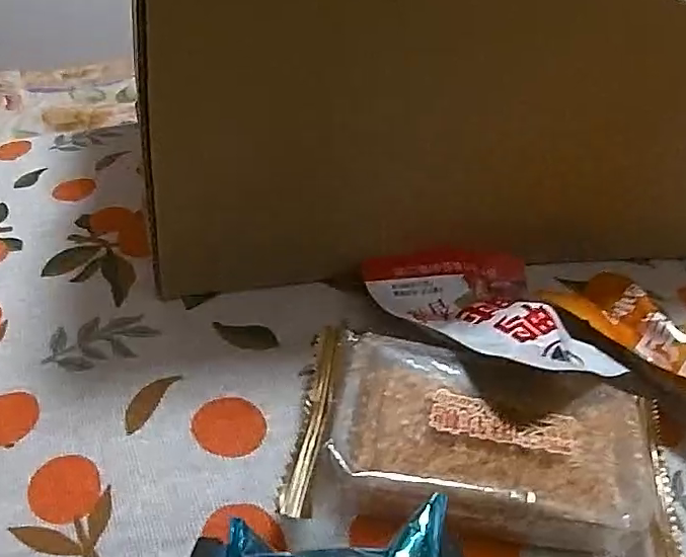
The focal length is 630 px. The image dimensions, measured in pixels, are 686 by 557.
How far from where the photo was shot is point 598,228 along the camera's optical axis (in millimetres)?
246

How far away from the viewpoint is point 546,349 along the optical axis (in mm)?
174

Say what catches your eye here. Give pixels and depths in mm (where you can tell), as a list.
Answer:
- clear-wrapped brown cake (488, 442)
- open cardboard box (438, 97): 185 mm

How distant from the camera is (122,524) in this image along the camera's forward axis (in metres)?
0.14

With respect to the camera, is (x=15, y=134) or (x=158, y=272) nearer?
(x=158, y=272)

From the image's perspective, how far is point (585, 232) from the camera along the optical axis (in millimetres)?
245

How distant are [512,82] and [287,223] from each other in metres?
0.09

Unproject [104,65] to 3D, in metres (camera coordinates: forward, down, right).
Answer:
(1.212, -0.473, -0.495)

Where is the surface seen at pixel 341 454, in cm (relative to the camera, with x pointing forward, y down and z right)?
(13.6, 3.9, 0.0)

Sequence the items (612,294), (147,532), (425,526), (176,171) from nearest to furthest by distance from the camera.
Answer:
(425,526) → (147,532) → (176,171) → (612,294)

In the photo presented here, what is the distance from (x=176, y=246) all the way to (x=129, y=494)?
0.265 ft

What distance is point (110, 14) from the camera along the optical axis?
1769 mm

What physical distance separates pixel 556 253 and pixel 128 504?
19.0cm

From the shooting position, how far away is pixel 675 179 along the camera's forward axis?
239 mm

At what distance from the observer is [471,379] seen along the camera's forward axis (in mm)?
162

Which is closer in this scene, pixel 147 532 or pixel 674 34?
pixel 147 532

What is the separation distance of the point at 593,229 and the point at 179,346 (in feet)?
0.56

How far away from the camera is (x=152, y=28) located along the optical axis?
0.15 meters
